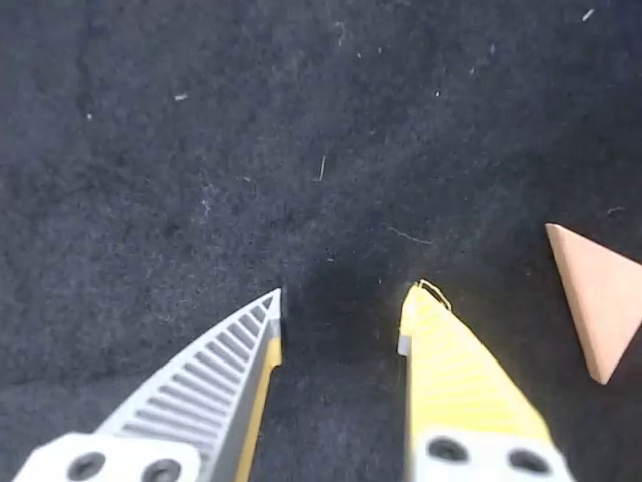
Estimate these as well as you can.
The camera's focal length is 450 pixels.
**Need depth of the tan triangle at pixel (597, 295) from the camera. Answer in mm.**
128 millimetres

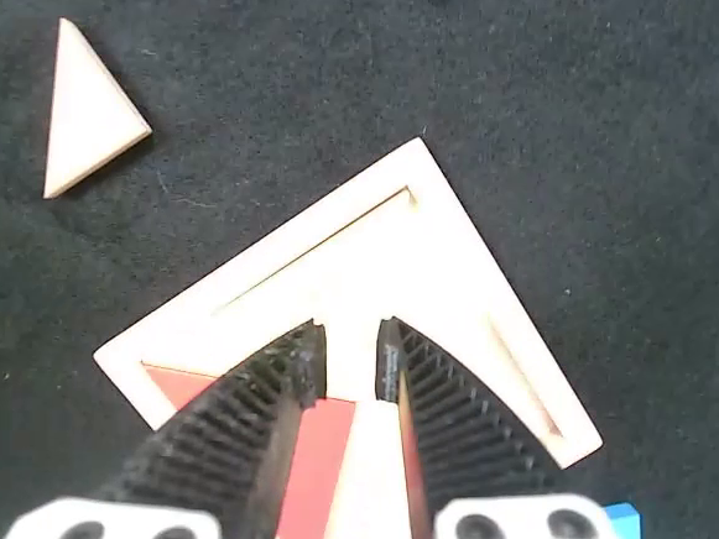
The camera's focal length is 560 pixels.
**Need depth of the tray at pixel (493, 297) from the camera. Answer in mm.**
178 millimetres

